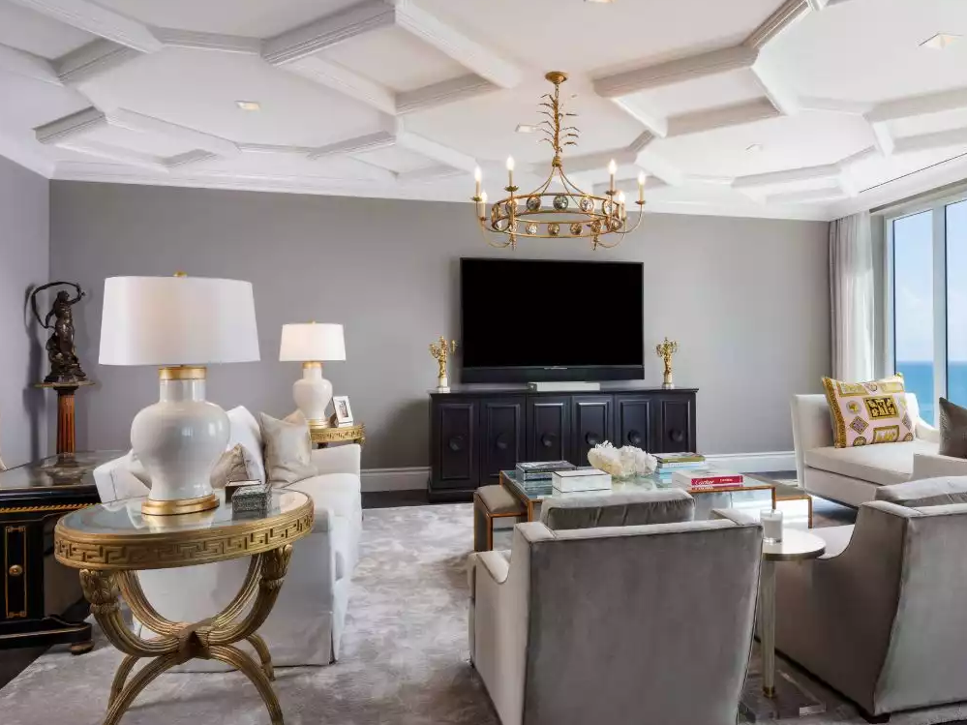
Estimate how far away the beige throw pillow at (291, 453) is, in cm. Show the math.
Edges: (290, 417), (290, 484)
Actual size ~ 33.3 cm
Size in pixels = 484 - 417 = 67 px
Focal length ~ 740 px
Distance = focal length * actual size / size in pixels = 740 * 33.3 / 67 = 367.8 cm
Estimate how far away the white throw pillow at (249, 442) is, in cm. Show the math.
Edges: (241, 405), (249, 479)
Actual size ~ 34.5 cm
Size in pixels = sqrt((249 - 241)**2 + (479 - 405)**2) = 74 px
Distance = focal length * actual size / size in pixels = 740 * 34.5 / 74 = 345.0 cm
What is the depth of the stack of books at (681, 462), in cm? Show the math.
Edges: (657, 463), (705, 459)
Actual size ~ 28.8 cm
Size in pixels = sqrt((705 - 657)**2 + (463 - 459)**2) = 48 px
Distance = focal length * actual size / size in pixels = 740 * 28.8 / 48 = 444.0 cm
